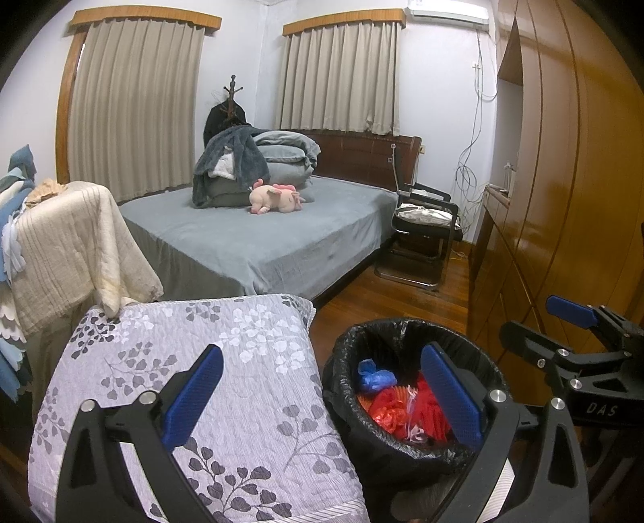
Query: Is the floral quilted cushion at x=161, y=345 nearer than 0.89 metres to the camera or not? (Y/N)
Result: Y.
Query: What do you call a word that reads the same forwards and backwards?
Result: A palindrome
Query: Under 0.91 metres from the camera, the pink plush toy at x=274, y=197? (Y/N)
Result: N.
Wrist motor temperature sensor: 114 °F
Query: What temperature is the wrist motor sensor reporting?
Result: The wrist motor sensor reports 114 °F.
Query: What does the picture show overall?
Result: It shows a lived-in bedroom with a made bed, drawn curtains, wooden cabinets and a lined trash bin, with robotic grippers in the foreground.
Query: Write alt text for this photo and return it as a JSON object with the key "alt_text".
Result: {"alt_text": "A bedroom seen past two grippers with blue pads, with a bed, a chair, curtained windows and a lined bin."}
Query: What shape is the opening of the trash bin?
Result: Round
